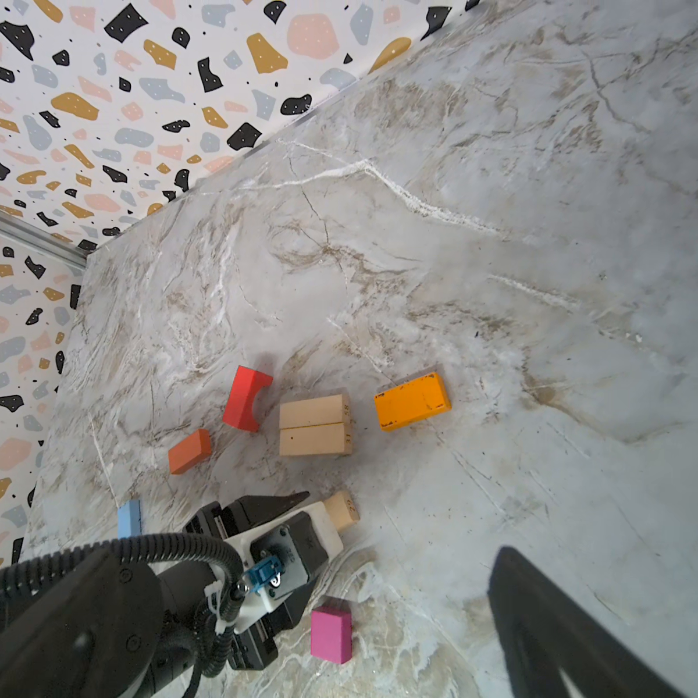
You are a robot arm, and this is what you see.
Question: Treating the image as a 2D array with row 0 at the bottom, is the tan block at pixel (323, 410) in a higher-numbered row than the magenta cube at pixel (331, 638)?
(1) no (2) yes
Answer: (2) yes

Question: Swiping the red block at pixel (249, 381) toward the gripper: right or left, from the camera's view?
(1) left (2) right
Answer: (2) right

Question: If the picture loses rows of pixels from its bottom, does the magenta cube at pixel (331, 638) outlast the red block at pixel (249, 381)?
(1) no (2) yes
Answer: (1) no

